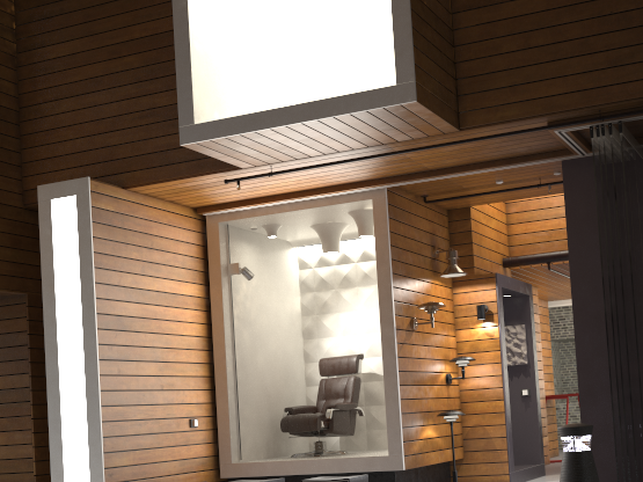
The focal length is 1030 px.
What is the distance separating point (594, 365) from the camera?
29.1 feet

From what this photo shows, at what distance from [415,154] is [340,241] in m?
3.13

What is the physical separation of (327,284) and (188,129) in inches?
158

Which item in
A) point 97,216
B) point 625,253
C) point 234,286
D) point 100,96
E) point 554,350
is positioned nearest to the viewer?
point 625,253

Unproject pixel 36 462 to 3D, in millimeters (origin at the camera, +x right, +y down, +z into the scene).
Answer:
(-2690, 2101, 9806)

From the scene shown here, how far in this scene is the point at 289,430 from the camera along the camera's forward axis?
1076 cm

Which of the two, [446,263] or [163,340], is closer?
[163,340]

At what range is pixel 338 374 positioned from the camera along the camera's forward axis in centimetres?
1125

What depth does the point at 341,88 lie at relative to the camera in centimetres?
968

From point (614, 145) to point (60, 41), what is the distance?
210 inches

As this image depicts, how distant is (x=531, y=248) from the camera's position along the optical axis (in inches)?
486

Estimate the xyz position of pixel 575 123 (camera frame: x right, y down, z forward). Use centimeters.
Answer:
(195, -90, 789)

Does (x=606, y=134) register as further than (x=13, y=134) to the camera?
No

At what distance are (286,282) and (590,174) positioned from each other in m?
4.01

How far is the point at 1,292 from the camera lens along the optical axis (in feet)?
32.4

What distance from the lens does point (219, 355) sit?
10488 millimetres

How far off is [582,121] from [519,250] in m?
4.67

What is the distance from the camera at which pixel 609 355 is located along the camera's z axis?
7.70 metres

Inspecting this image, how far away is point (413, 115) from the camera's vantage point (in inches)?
306

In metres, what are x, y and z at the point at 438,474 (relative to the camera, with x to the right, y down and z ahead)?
(1.23, 2.47, 10.66)

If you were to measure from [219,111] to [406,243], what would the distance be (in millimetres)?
2504

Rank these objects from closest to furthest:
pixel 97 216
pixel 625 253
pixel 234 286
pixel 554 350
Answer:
1. pixel 625 253
2. pixel 97 216
3. pixel 234 286
4. pixel 554 350

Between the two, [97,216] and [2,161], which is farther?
[2,161]
